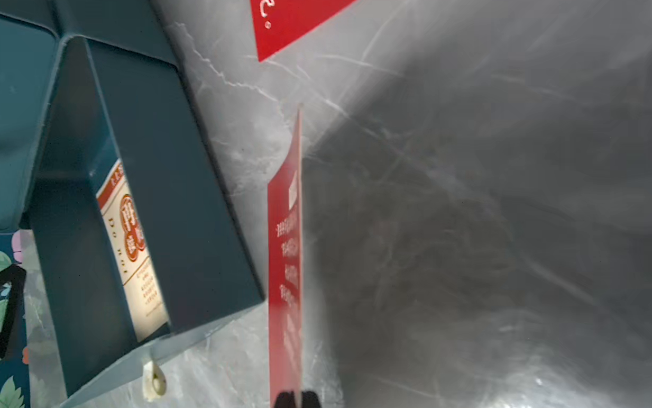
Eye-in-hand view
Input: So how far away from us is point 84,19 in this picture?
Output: 20.2cm
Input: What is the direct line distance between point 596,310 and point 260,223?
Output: 15.0cm
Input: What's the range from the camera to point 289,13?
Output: 19.2cm
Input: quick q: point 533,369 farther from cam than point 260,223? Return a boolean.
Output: false
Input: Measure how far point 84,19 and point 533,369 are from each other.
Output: 27.8cm
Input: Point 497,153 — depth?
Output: 13.6cm
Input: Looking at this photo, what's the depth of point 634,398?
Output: 11.5cm
